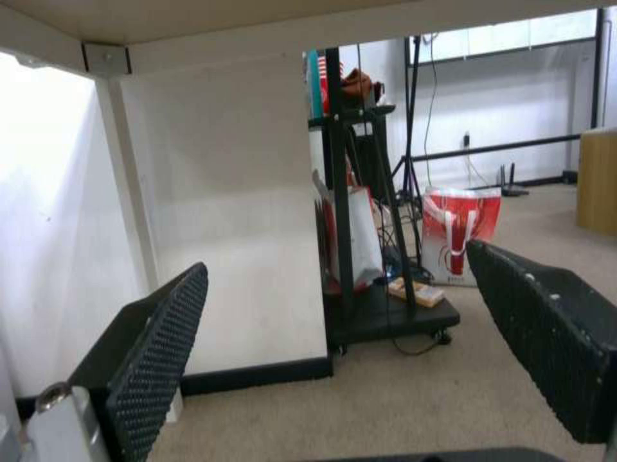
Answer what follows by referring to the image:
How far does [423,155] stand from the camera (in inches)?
115.72

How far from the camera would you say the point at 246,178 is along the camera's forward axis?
82.9 cm

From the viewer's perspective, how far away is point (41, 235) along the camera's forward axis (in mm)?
852

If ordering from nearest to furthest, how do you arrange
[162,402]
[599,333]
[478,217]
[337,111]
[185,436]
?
[599,333] → [162,402] → [185,436] → [337,111] → [478,217]

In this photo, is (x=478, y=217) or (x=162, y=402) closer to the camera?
(x=162, y=402)

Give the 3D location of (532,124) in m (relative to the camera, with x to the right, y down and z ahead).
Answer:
(2.066, -0.811, 2.924)

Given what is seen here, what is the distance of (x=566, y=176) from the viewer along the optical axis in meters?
2.96

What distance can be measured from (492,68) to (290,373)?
2941mm

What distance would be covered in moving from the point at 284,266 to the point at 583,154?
1.88m

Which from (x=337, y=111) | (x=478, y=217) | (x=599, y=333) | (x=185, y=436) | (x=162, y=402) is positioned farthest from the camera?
(x=478, y=217)

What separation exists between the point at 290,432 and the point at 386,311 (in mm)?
451

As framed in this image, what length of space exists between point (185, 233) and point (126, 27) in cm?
40.4

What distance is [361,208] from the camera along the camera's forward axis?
1096mm

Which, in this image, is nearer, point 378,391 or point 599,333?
point 599,333

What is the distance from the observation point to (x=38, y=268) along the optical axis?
2.856ft

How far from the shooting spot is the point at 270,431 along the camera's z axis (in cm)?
77.9

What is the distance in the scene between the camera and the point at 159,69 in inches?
26.22

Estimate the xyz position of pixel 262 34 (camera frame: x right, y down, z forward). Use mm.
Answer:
(-105, -325, 656)

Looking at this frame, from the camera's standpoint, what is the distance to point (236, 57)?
66.5cm

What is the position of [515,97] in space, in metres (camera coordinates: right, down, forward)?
(1.874, -0.986, 2.878)

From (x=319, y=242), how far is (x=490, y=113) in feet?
8.30

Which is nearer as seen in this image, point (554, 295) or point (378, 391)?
point (554, 295)

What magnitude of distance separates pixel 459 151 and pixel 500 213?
2.327 ft
